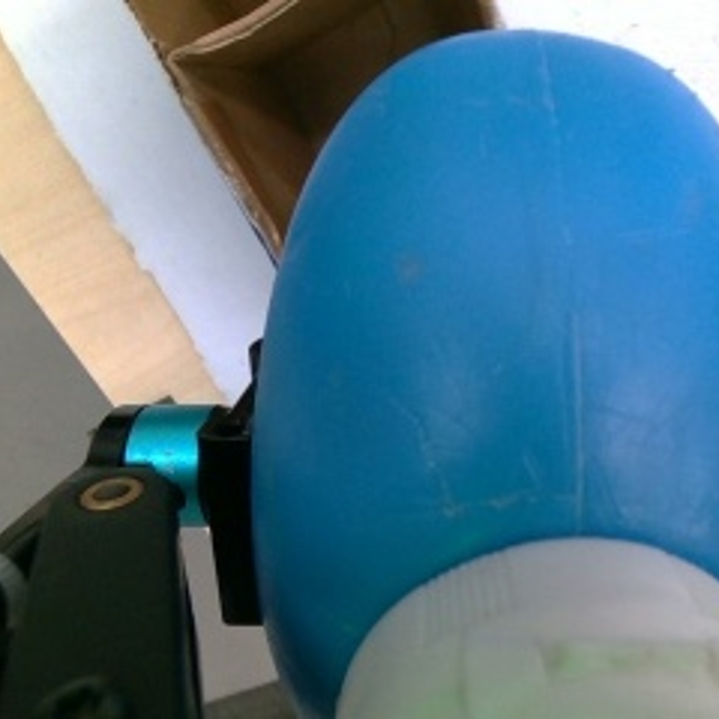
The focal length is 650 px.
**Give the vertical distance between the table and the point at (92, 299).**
0.0 centimetres

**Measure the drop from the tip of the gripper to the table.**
28.6 centimetres

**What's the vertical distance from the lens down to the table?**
38.9 centimetres

